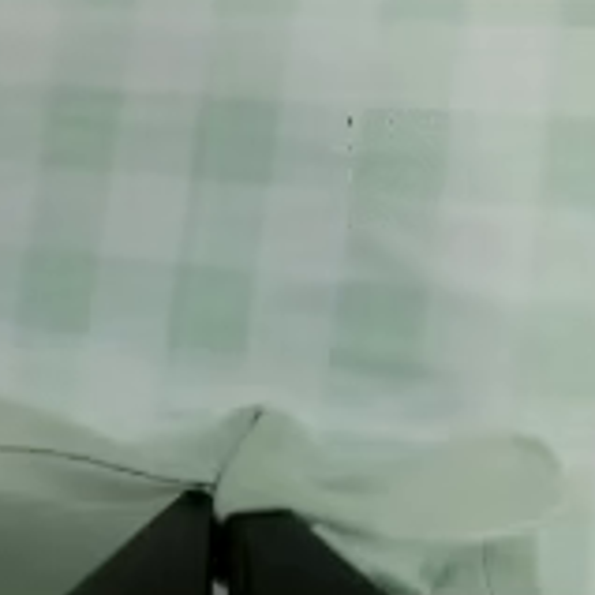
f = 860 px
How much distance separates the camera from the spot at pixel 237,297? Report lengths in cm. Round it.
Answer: 41 centimeters
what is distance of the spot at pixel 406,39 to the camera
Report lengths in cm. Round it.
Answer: 41 centimeters
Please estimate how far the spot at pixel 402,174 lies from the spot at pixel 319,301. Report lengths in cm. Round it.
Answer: 7 centimeters
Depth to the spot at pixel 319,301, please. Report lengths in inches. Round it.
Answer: 16 inches
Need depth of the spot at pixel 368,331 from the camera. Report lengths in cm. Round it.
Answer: 39 centimeters
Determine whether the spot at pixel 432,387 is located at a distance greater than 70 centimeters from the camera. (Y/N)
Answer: N
